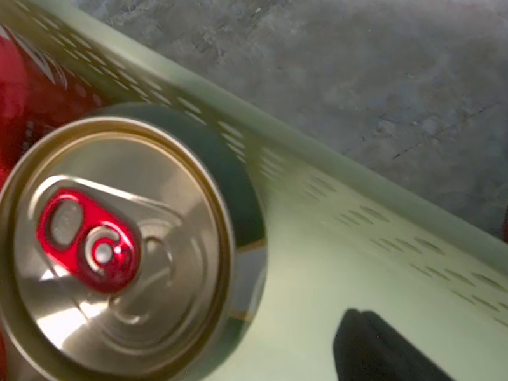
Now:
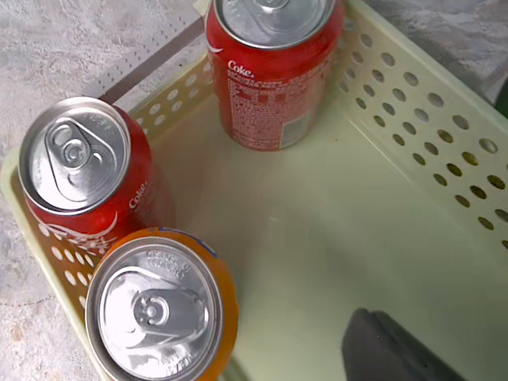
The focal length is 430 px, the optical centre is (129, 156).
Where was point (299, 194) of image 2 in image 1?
hidden
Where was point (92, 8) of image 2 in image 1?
out of view
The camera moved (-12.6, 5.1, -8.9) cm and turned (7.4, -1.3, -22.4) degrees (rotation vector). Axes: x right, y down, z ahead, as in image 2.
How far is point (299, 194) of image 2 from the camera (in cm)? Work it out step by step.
Match in image 1: hidden, so can't triangulate
Depth: about 28.1 cm
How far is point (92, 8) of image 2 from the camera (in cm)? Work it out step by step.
Match in image 1: out of view, so can't triangulate
Depth: about 38.6 cm
